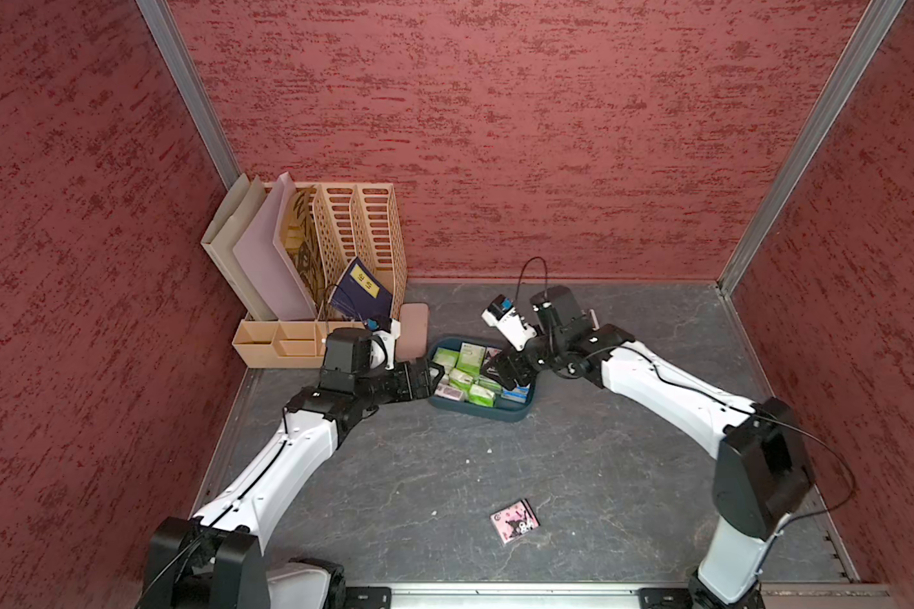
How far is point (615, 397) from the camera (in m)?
0.63
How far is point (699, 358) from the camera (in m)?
1.10
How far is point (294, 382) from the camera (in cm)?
103.5
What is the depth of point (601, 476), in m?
0.91
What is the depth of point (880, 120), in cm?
80.2
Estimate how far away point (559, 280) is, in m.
1.26
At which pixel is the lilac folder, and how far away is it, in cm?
(257, 253), 92.6 cm
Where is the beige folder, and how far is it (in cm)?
(237, 206), 93.7 cm
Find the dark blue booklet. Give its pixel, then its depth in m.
(361, 293), 1.079 m
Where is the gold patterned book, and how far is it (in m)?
(297, 239), 1.005 m
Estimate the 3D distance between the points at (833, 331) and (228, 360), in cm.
124.7
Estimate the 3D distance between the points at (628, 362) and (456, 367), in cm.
46.5
